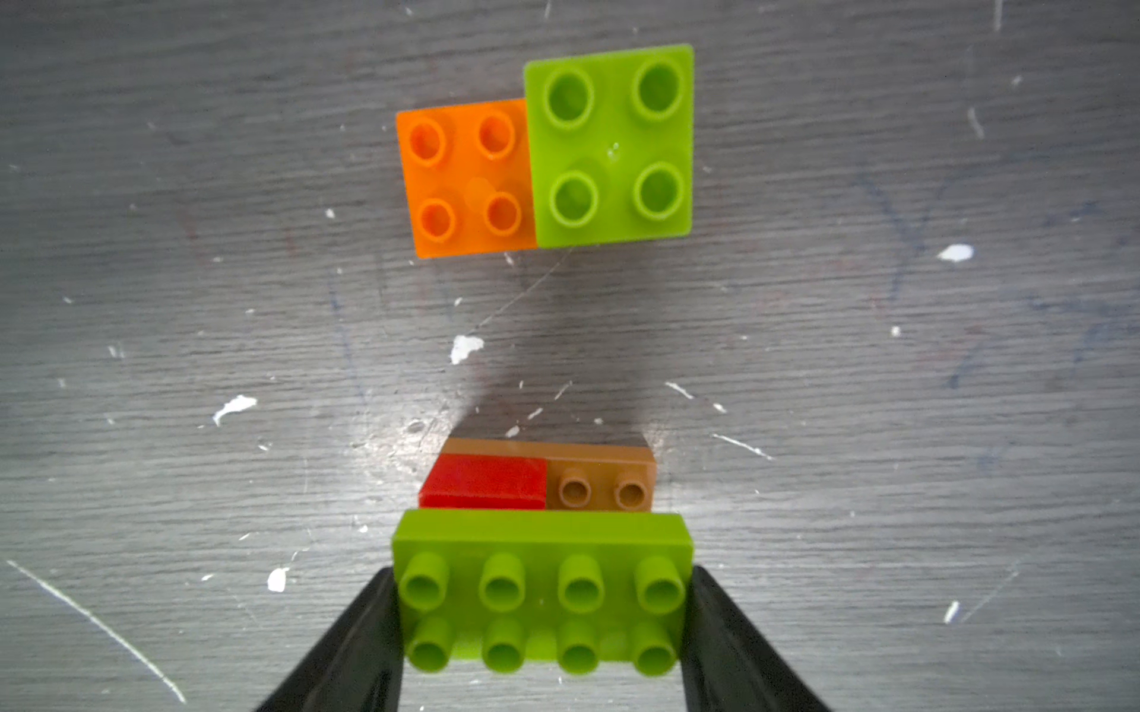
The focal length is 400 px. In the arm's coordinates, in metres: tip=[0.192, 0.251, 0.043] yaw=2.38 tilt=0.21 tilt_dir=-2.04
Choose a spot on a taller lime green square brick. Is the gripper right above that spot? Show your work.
Taller lime green square brick: pixel (607, 105)
Where the gripper would land: (556, 585)
Gap right in the image ~ 0.008 m
Gap up in the image ~ 0.096 m
Image right, in the arm's axes = (cos(yaw), sin(yaw)) = (cos(2.38), sin(2.38)) = (-0.724, 0.690)
Image up, in the arm's axes = (-sin(yaw), cos(yaw)) = (-0.690, -0.724)
Move = gap right * image right + gap up * image up = 0.008 * (-0.724, 0.690) + 0.096 * (-0.690, -0.724) = (-0.072, -0.064) m
Target = tip + move = (0.192, 0.251) + (-0.072, -0.064) = (0.120, 0.187) m
Length of the move = sqrt((-0.072)**2 + (-0.064)**2) = 0.096 m
Lined up (within 0.02 m)? 0.096 >= 0.02, so no
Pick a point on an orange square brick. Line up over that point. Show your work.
Orange square brick: pixel (465, 149)
Where the gripper would land: (556, 585)
Gap right in the image ~ -0.023 m
Gap up in the image ~ 0.093 m
Image right, in the arm's axes = (cos(yaw), sin(yaw)) = (cos(2.38), sin(2.38)) = (-0.724, 0.690)
Image up, in the arm's axes = (-sin(yaw), cos(yaw)) = (-0.690, -0.724)
Move = gap right * image right + gap up * image up = -0.023 * (-0.724, 0.690) + 0.093 * (-0.690, -0.724) = (-0.048, -0.083) m
Target = tip + move = (0.192, 0.251) + (-0.048, -0.083) = (0.144, 0.168) m
Length of the move = sqrt((-0.048)**2 + (-0.083)**2) = 0.096 m
Lined up before the move (within 0.02 m)? 0.096 >= 0.02, so no
